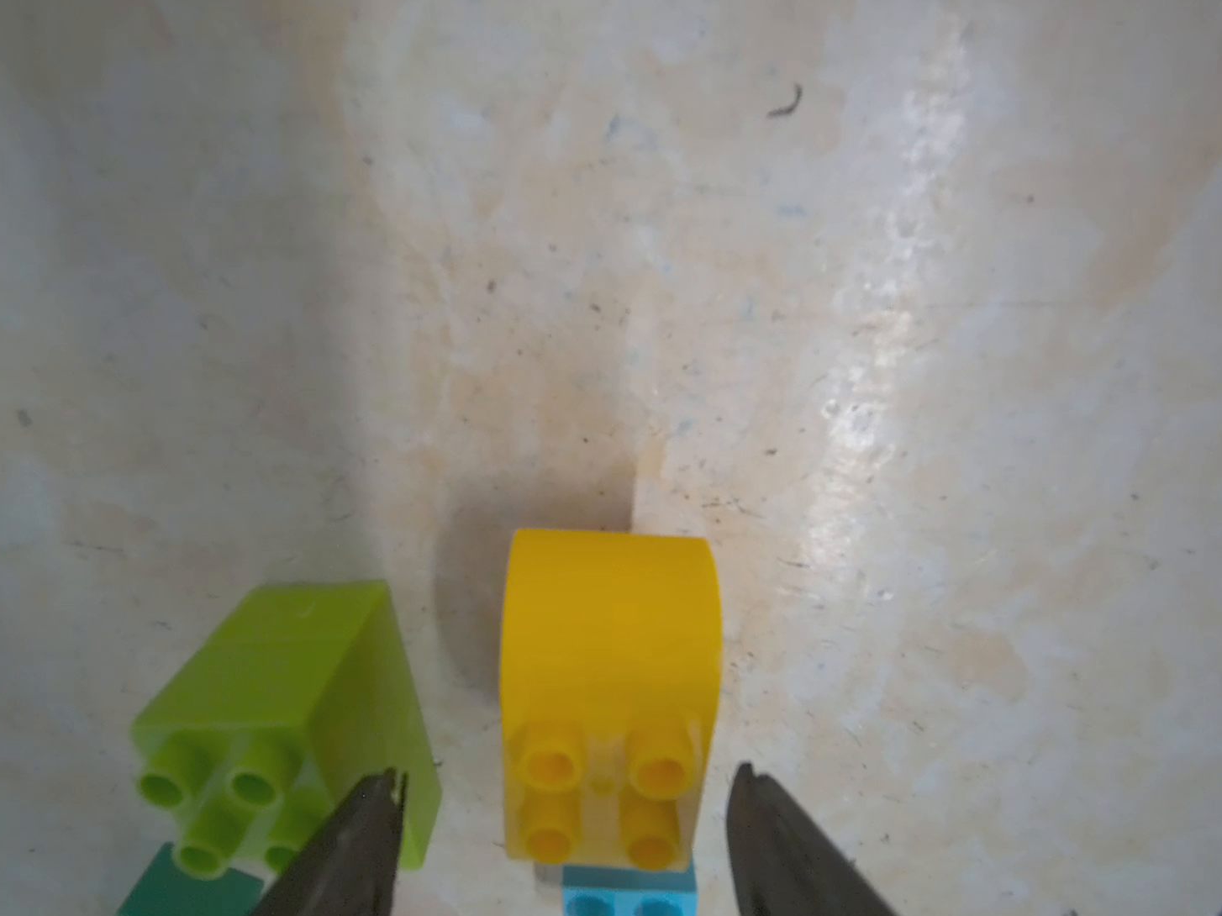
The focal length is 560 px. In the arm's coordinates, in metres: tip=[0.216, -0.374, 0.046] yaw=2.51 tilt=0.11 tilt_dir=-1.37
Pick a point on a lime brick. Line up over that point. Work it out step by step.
Lime brick: at (283, 707)
Going straight down, the gripper lands at: (552, 793)
Gap right in the image ≈ -0.044 m
Gap up in the image ≈ 0.015 m
Image right, in the arm's axes = (cos(yaw), sin(yaw)) = (cos(2.51), sin(2.51)) = (-0.807, 0.590)
Image up, in the arm's axes = (-sin(yaw), cos(yaw)) = (-0.590, -0.807)
Move = gap right * image right + gap up * image up = -0.044 * (-0.807, 0.590) + 0.015 * (-0.590, -0.807) = (0.027, -0.038) m
New position = tip + move = (0.216, -0.374) + (0.027, -0.038) = (0.243, -0.412) m
Distance to move = sqrt(0.027^2 + (-0.038)^2) = 0.047 m
Already lined up (within 0.02 m)? 0.047 >= 0.02, so no
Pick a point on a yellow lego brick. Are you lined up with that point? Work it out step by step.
Yellow lego brick: at (605, 691)
Going straight down, the gripper lands at: (552, 793)
Gap right in the image ≈ 0.008 m
Gap up in the image ≈ 0.025 m
Image right, in the arm's axes = (cos(yaw), sin(yaw)) = (cos(2.51), sin(2.51)) = (-0.807, 0.590)
Image up, in the arm's axes = (-sin(yaw), cos(yaw)) = (-0.590, -0.807)
Move = gap right * image right + gap up * image up = 0.008 * (-0.807, 0.590) + 0.025 * (-0.590, -0.807) = (-0.021, -0.015) m
New position = tip + move = (0.216, -0.374) + (-0.021, -0.015) = (0.195, -0.389) m
Distance to move = sqrt((-0.021)^2 + (-0.015)^2) = 0.026 m
Lined up (within 0.02 m)? 0.026 >= 0.02, so no
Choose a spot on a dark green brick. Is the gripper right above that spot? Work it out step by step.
Dark green brick: at (179, 905)
Going straight down, the gripper lands at: (552, 793)
Gap right in the image ≈ -0.107 m
Gap up in the image ≈ -0.078 m
Image right, in the arm's axes = (cos(yaw), sin(yaw)) = (cos(2.51), sin(2.51)) = (-0.807, 0.590)
Image up, in the arm's axes = (-sin(yaw), cos(yaw)) = (-0.590, -0.807)
Move = gap right * image right + gap up * image up = -0.107 * (-0.807, 0.590) + (-0.078) * (-0.590, -0.807) = (0.132, 0.000) m
New position = tip + move = (0.216, -0.374) + (0.132, 0.000) = (0.348, -0.374) m
Distance to move = sqrt(0.132^2 + 0.000^2) = 0.132 m
Lined up (within 0.02 m)? 0.132 >= 0.02, so no
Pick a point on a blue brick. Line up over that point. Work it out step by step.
Blue brick: at (627, 913)
Going straight down, the gripper lands at: (552, 793)
Gap right in the image ≈ 0.015 m
Gap up in the image ≈ -0.056 m
Image right, in the arm's axes = (cos(yaw), sin(yaw)) = (cos(2.51), sin(2.51)) = (-0.807, 0.590)
Image up, in the arm's axes = (-sin(yaw), cos(yaw)) = (-0.590, -0.807)
Move = gap right * image right + gap up * image up = 0.015 * (-0.807, 0.590) + (-0.056) * (-0.590, -0.807) = (0.021, 0.054) m
New position = tip + move = (0.216, -0.374) + (0.021, 0.054) = (0.237, -0.320) m
Distance to move = sqrt(0.021^2 + 0.054^2) = 0.058 m
Already lined up (within 0.02 m)? 0.058 >= 0.02, so no
